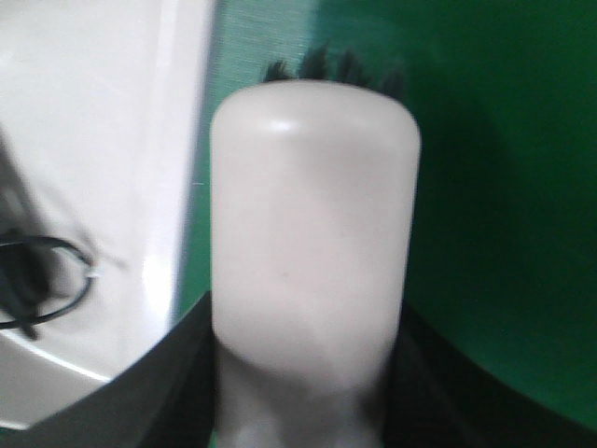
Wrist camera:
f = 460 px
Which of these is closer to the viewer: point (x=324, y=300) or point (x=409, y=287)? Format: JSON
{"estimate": "point (x=324, y=300)"}
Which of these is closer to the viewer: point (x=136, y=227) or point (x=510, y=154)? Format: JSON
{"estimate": "point (x=510, y=154)"}
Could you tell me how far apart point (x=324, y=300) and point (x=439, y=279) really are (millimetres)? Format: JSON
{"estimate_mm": 137}
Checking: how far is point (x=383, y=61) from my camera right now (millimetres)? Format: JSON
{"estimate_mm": 192}
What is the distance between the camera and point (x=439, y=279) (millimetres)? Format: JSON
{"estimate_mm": 215}
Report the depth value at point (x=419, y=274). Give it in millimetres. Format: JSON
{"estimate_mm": 217}
